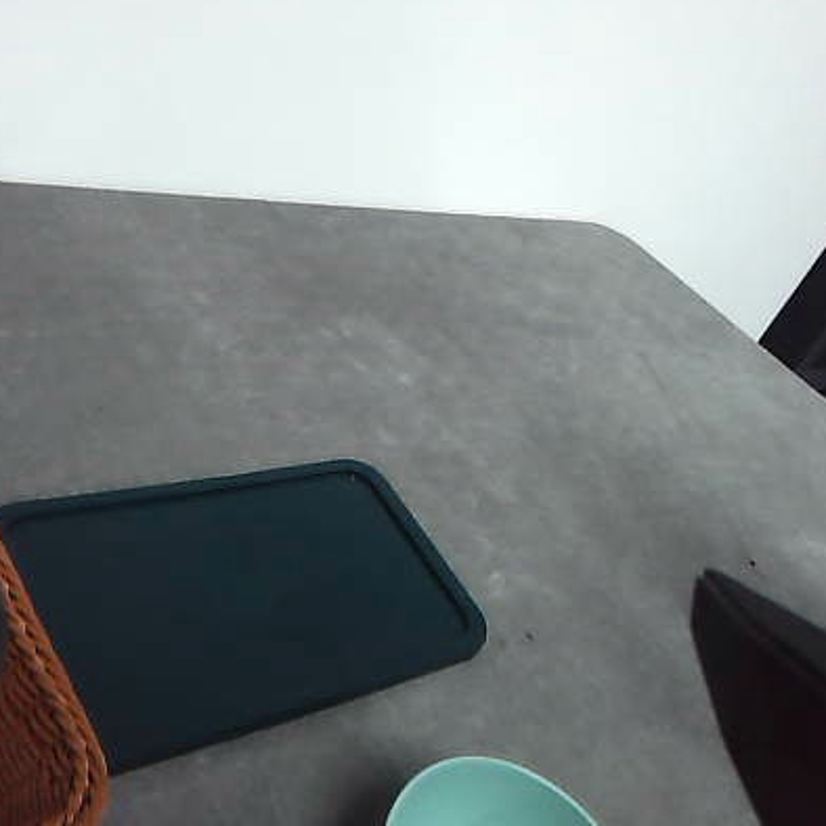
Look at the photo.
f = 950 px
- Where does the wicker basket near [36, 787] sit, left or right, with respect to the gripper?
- I'd say left.
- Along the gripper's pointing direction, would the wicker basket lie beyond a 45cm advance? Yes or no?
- No.
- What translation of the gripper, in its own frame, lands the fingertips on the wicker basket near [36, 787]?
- The gripper should go 12.3cm to the left, 20.7cm down and 18.4cm forward.
